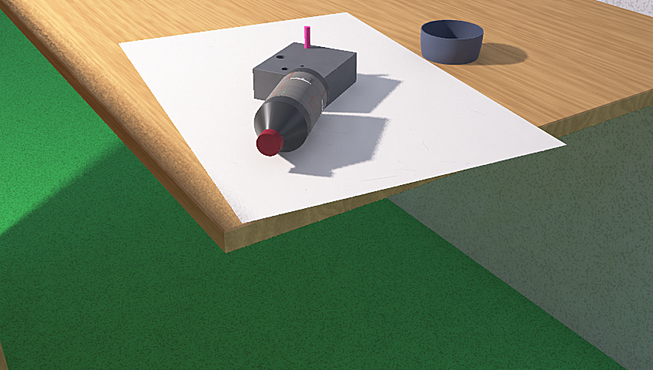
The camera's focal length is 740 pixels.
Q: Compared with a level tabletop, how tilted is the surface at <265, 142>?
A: about 90°
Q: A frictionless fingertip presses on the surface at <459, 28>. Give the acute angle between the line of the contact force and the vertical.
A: about 88°
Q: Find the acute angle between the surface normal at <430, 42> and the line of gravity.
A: about 88°
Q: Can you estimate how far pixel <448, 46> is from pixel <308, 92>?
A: about 34 cm
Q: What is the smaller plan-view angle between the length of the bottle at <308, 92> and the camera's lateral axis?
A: about 76°
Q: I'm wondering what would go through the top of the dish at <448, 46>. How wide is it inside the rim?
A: about 10 cm
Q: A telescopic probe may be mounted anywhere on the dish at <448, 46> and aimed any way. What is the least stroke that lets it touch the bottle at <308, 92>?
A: about 28 cm
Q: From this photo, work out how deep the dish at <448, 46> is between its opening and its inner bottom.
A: about 4 cm
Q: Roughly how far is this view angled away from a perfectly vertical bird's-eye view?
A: about 60°
